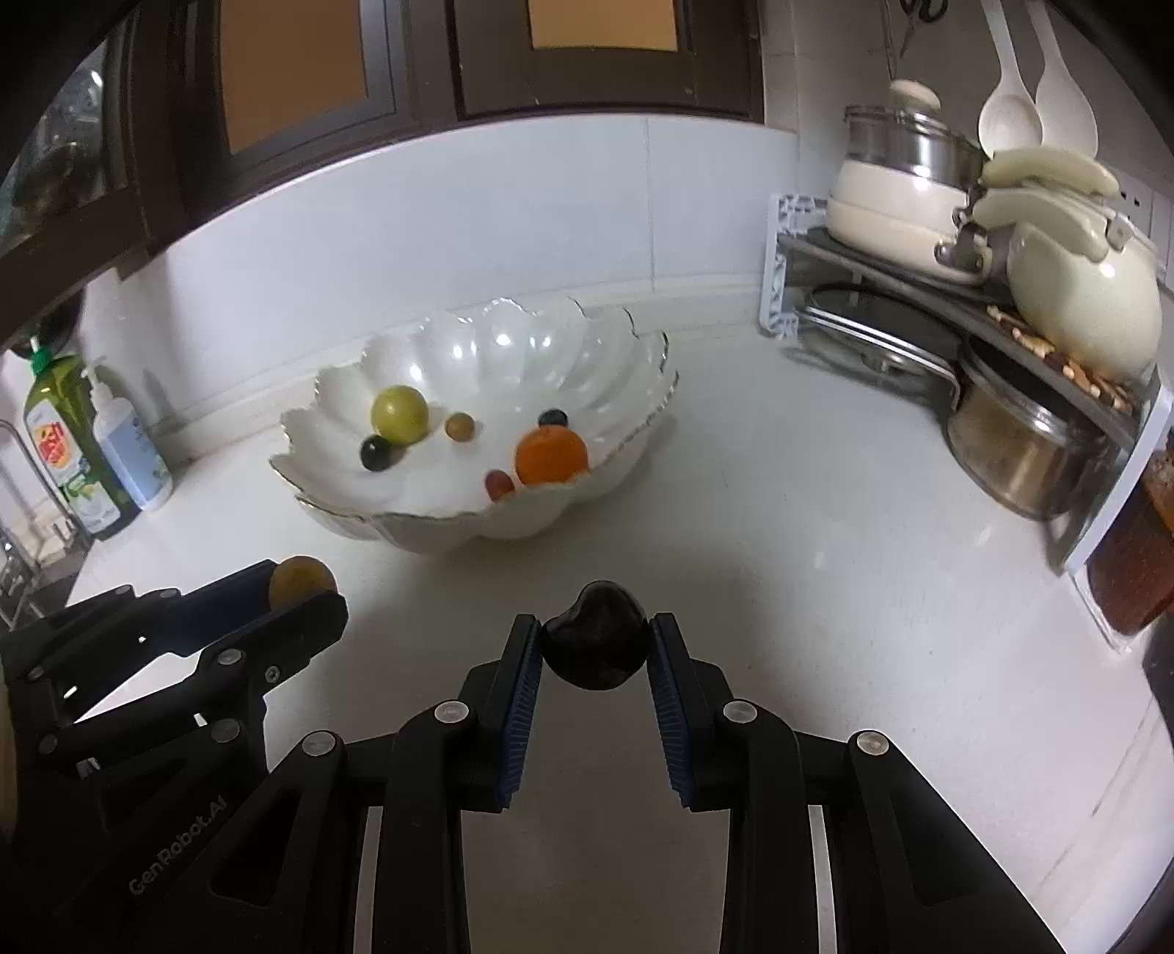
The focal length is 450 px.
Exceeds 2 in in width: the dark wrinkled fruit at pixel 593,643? nope
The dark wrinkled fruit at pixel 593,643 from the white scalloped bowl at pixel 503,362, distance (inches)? 13.1 in
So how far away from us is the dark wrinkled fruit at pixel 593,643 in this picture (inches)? 4.3 in
